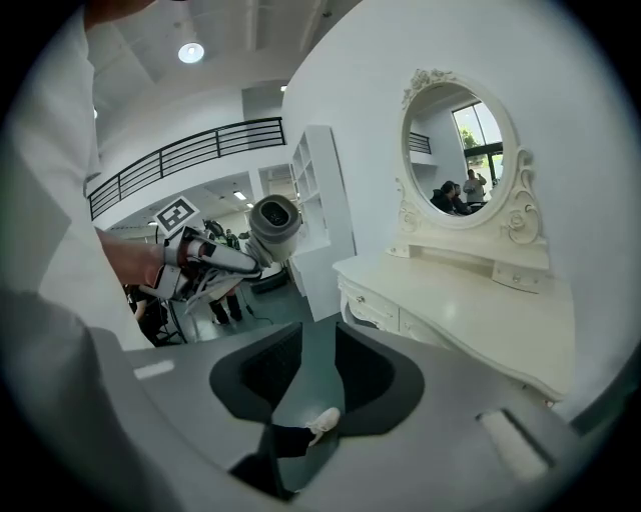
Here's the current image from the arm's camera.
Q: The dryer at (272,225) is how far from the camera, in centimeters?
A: That's 18.1 centimeters.
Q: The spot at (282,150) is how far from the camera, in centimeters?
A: That's 324.3 centimeters.
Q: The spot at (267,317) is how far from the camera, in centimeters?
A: That's 180.6 centimeters.
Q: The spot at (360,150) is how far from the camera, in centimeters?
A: That's 101.7 centimeters.
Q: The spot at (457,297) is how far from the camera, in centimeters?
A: That's 34.7 centimeters.
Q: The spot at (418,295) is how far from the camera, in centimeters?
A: That's 42.5 centimeters.
